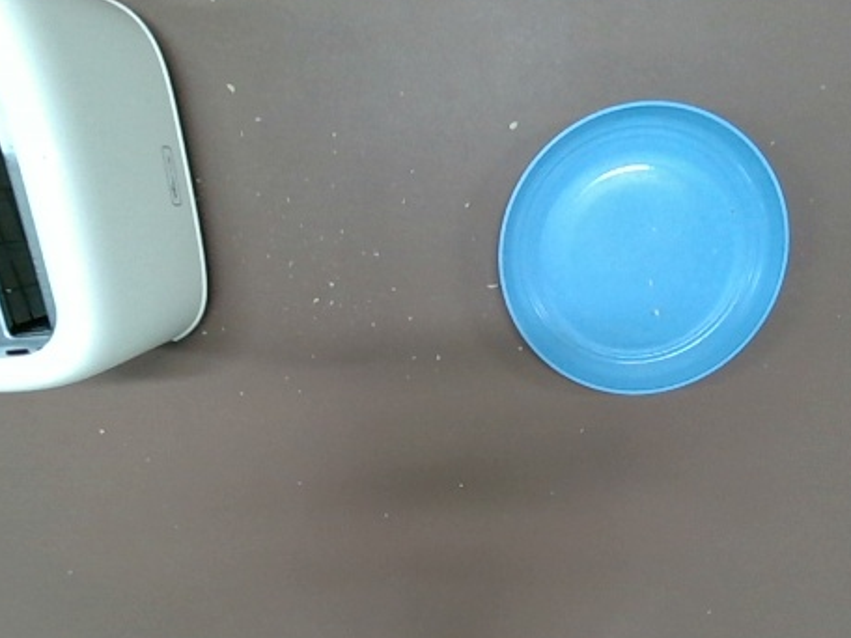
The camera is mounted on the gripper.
Checking the toaster against the blue plate, the one with less depth is the toaster.
The width across the blue plate works out to 0.196 m.
